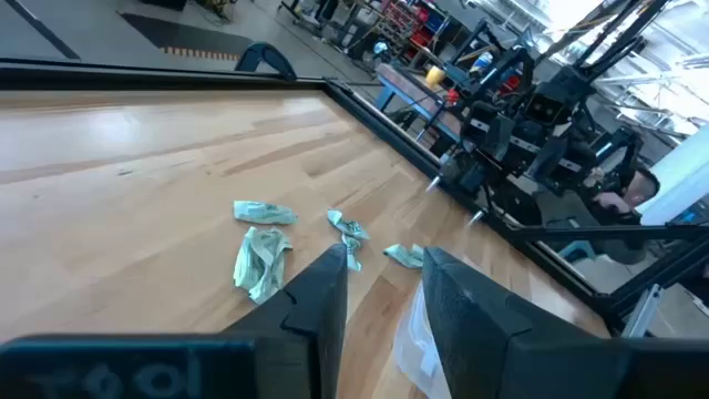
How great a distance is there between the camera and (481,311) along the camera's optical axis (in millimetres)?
72

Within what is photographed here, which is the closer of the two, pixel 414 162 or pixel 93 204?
pixel 93 204

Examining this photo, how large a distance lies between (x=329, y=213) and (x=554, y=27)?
4457 millimetres

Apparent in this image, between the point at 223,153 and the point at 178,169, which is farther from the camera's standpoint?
the point at 223,153

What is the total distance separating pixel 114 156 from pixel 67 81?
95mm

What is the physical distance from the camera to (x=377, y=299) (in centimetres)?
34.6

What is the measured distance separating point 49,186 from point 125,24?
2919mm

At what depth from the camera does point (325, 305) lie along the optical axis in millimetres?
71

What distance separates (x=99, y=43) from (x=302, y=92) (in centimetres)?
213.5

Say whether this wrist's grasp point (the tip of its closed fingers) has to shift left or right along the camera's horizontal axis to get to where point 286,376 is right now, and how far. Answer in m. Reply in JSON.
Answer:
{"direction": "left", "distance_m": 0.019}

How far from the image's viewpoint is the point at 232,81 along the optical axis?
0.51 metres

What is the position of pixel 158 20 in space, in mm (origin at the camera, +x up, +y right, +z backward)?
(1468, -1589, -2851)

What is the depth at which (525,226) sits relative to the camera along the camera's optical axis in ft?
2.35

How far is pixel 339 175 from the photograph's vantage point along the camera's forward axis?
50.4 centimetres

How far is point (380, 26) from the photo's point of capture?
14.831 feet

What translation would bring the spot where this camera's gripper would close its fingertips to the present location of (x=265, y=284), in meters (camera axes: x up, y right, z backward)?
(-0.042, -0.079, -0.161)

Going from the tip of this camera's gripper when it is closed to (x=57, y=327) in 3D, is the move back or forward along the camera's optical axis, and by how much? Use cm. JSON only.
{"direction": "forward", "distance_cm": 7.4}

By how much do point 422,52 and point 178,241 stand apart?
177.57 inches

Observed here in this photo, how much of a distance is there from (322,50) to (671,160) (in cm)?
423.9

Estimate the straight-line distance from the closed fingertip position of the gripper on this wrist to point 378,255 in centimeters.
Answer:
29.9

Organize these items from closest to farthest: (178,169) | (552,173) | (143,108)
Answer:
(178,169) < (143,108) < (552,173)

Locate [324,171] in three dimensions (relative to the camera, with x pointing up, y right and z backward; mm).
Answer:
(44, -45, -486)

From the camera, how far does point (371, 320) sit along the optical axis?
12.58 inches

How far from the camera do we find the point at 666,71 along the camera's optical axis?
3510 millimetres

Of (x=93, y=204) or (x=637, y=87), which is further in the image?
(x=637, y=87)

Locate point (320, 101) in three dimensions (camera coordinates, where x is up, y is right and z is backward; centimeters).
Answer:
(20.1, -7.2, -70.8)

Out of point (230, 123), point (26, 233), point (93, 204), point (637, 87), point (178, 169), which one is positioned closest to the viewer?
point (26, 233)
